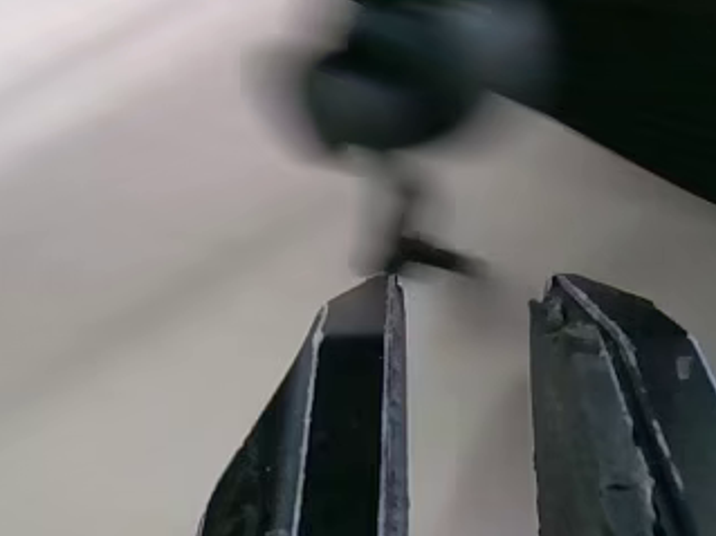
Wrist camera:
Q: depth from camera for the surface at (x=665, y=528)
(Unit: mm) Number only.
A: 63
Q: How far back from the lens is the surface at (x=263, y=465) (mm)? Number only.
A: 70
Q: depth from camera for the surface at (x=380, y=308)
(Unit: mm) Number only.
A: 85
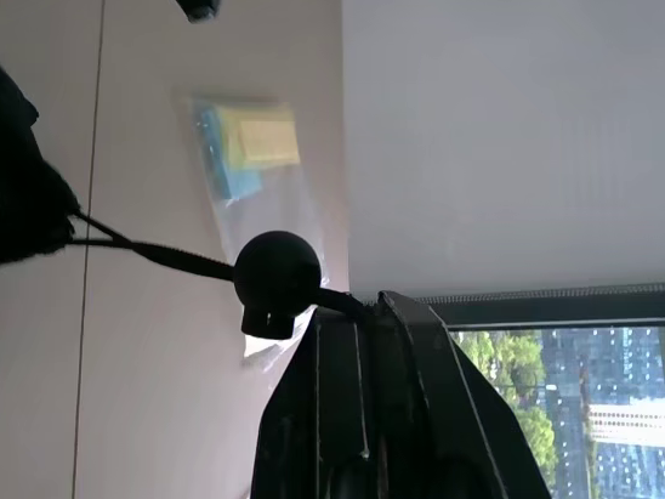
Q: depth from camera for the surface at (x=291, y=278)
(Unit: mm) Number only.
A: 93
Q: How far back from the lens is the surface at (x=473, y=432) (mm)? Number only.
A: 61
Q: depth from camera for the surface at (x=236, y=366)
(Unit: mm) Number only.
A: 420
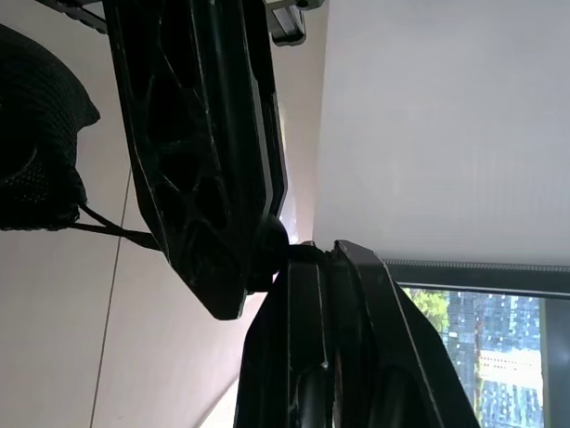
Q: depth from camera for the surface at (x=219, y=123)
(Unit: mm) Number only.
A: 71
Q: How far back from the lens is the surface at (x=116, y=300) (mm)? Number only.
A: 295
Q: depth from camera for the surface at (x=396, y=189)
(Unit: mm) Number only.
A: 790
